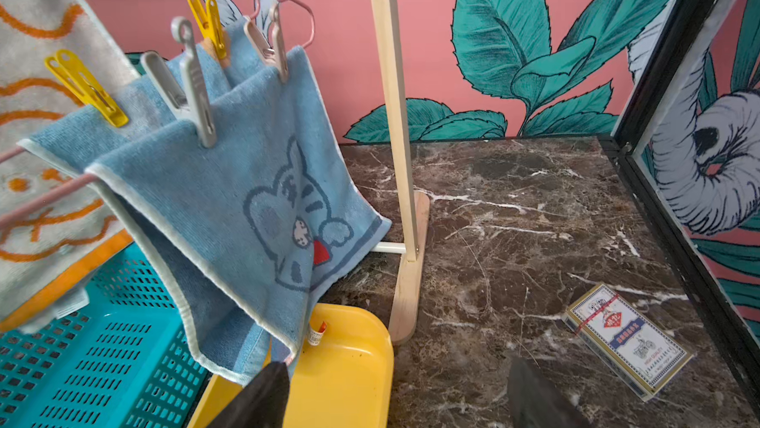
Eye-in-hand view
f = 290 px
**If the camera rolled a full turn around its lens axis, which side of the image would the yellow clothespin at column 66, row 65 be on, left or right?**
left

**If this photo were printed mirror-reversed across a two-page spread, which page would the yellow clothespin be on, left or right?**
right

